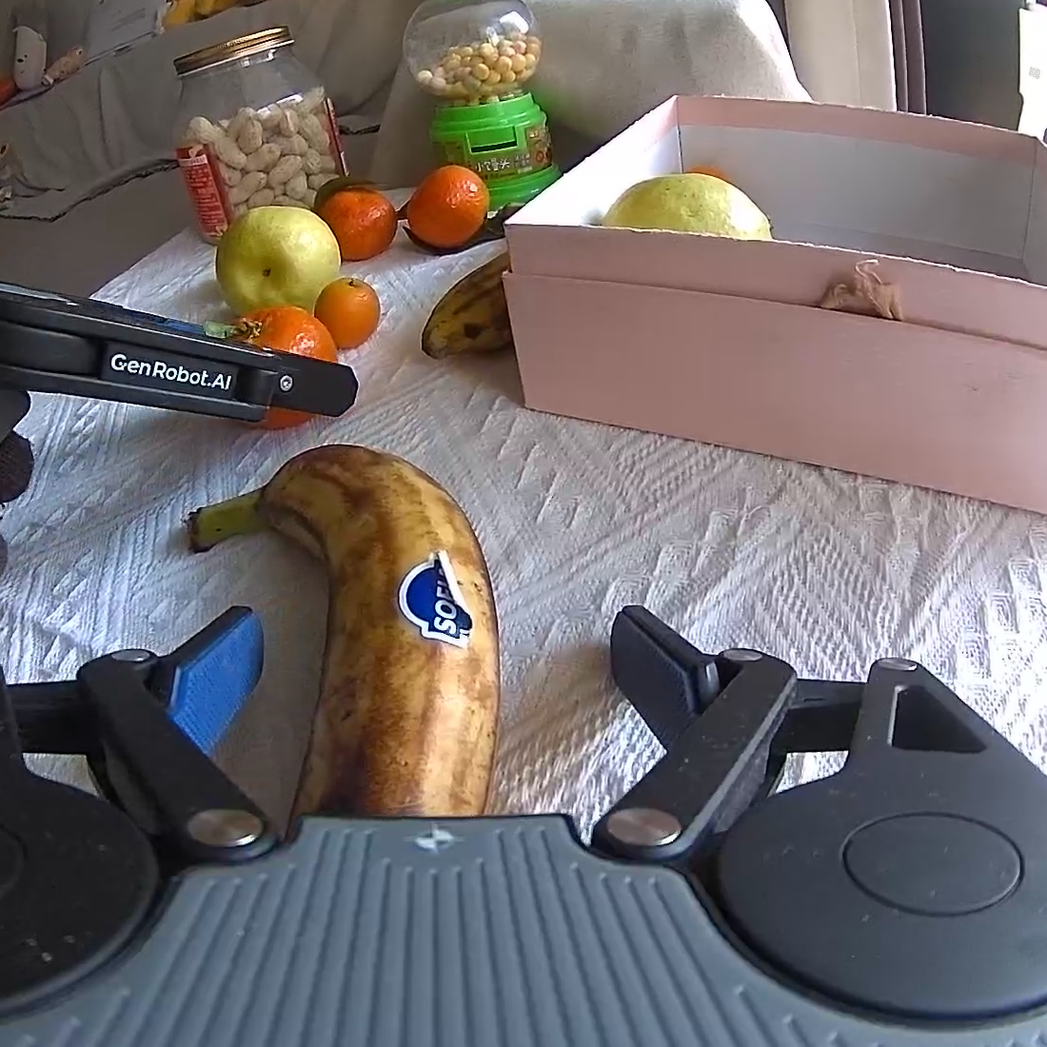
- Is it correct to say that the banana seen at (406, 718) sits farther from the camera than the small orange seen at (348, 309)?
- no
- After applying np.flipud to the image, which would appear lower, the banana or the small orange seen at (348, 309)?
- the small orange
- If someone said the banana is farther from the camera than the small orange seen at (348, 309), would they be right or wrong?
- wrong
